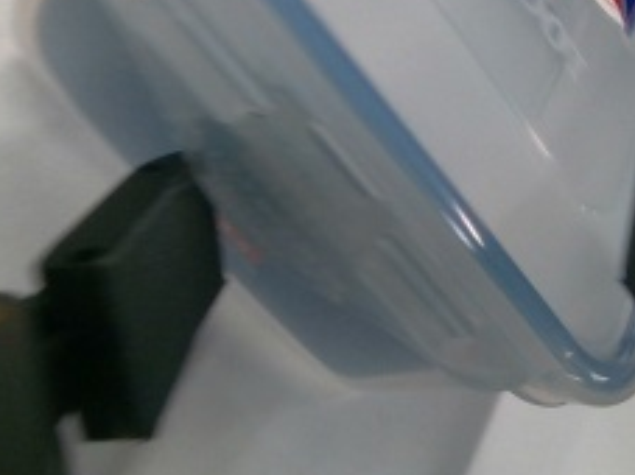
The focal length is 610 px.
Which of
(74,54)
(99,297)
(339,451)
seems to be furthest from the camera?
(339,451)

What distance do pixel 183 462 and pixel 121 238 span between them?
0.063m

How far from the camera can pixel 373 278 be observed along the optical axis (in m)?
0.094

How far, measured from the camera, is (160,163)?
0.315 feet

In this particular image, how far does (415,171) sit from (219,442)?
0.246 feet

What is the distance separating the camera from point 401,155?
77 millimetres

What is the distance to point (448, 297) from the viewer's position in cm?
9.8

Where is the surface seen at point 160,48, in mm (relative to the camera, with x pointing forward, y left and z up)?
(81, 20, 25)

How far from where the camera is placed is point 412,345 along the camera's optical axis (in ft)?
0.376

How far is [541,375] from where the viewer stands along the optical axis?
0.102 m

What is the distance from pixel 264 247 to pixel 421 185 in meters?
0.037

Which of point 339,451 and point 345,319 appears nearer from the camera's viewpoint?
point 345,319

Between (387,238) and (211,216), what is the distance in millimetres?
31

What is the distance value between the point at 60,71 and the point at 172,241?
0.058m

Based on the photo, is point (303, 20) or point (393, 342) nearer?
point (303, 20)

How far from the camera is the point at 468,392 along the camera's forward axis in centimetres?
15.9

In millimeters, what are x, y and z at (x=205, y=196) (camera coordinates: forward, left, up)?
(98, 17, 6)

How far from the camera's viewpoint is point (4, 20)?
0.432 feet

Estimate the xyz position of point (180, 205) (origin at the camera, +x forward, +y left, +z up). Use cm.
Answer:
(8.9, 1.9, 0.5)

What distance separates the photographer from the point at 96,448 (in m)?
0.114

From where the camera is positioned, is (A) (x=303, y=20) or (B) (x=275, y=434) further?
(B) (x=275, y=434)

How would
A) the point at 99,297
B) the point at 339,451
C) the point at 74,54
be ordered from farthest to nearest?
1. the point at 339,451
2. the point at 74,54
3. the point at 99,297

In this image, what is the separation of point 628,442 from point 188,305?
0.157 metres
